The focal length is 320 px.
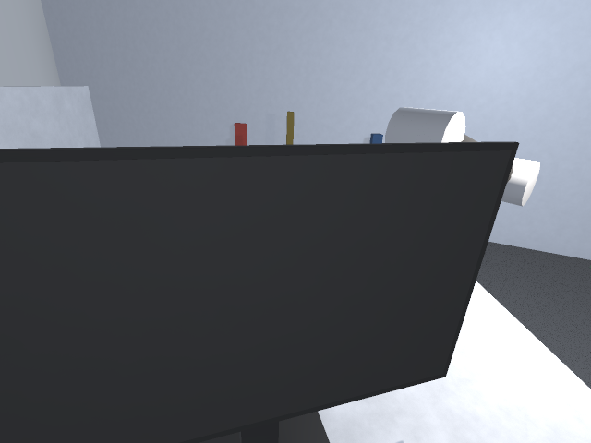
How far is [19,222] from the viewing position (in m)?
0.252

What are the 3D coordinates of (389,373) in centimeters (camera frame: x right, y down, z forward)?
(14.0, 22.8, 47.2)

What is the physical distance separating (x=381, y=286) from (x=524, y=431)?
1.381ft

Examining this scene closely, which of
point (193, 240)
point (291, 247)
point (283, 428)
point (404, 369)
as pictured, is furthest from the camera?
point (283, 428)

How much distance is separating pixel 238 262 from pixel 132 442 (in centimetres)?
26.8

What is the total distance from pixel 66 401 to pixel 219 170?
293 mm

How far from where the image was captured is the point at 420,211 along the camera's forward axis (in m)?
0.367

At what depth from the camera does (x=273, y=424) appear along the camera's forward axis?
1.497ft

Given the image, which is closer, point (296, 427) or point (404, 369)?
point (404, 369)

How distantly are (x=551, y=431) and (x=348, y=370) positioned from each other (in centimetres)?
40.7

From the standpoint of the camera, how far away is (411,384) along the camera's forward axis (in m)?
0.501

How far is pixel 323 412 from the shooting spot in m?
0.557

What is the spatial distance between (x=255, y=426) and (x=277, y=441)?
7.1 cm

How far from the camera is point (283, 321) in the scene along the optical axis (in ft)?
1.222

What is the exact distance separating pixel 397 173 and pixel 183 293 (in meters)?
0.256

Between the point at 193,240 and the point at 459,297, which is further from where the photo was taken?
the point at 459,297

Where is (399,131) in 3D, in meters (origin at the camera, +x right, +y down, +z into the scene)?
(0.210, -0.182, 0.637)

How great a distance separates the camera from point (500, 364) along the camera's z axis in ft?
2.201

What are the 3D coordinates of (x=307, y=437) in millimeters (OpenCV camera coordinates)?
(19, 347, 505)

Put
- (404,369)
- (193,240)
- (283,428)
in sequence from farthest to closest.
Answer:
(283,428) > (404,369) > (193,240)

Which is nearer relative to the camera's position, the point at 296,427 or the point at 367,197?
the point at 367,197

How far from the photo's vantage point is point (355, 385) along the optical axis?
18.10 inches

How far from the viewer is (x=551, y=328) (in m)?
1.937
